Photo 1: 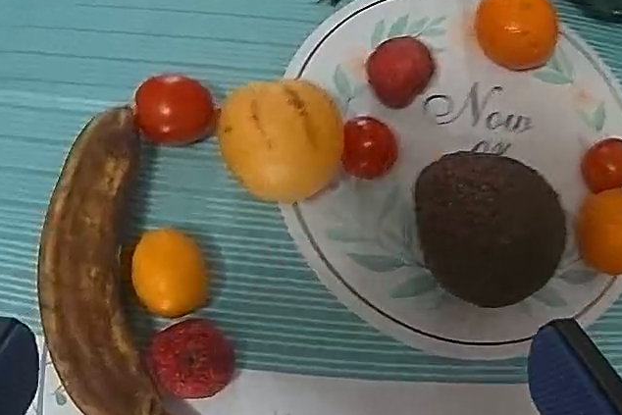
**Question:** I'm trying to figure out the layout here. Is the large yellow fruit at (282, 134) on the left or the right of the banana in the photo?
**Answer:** Right

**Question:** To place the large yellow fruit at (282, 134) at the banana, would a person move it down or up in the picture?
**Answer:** Down

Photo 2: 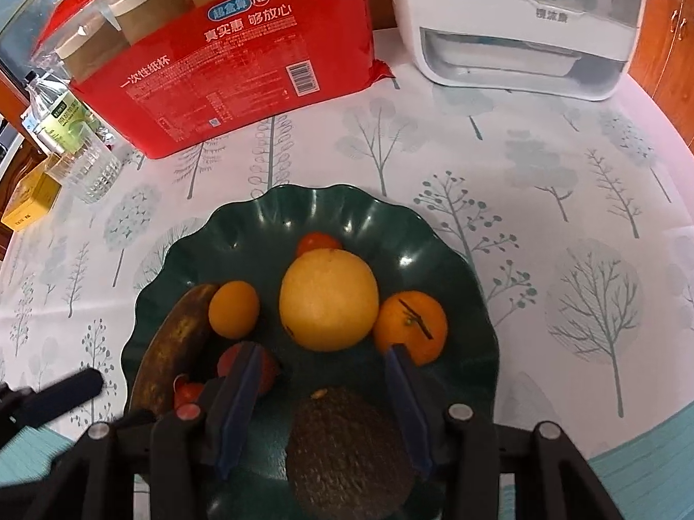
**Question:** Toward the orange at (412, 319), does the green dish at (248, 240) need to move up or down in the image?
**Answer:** Down

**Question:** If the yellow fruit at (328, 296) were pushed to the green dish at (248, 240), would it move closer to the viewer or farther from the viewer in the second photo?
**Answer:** Farther

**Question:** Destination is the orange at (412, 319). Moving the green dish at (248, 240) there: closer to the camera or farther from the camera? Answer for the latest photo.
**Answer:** Closer

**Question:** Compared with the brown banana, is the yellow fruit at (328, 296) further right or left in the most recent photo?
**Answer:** Right

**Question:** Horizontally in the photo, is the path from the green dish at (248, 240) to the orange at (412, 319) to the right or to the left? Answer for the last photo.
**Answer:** Right

